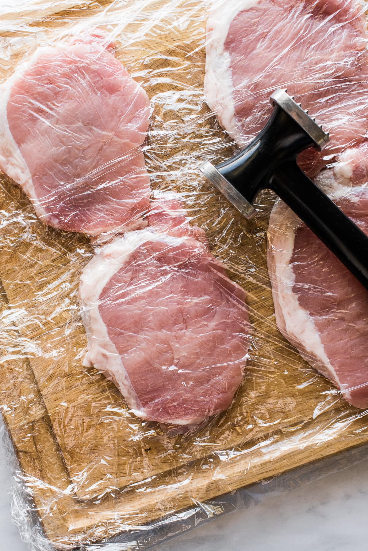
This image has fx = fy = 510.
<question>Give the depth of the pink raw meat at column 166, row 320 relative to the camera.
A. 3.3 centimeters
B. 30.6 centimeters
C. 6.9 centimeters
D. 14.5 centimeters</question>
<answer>B</answer>
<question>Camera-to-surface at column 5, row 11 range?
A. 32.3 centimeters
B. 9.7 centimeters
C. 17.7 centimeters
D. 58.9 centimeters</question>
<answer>A</answer>
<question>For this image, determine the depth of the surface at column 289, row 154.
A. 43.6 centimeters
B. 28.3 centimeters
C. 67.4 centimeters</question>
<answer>B</answer>
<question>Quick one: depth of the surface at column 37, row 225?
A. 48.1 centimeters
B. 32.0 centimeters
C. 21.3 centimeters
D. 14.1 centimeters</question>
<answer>B</answer>
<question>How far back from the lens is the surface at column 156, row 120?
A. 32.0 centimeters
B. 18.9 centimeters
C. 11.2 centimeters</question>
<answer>A</answer>
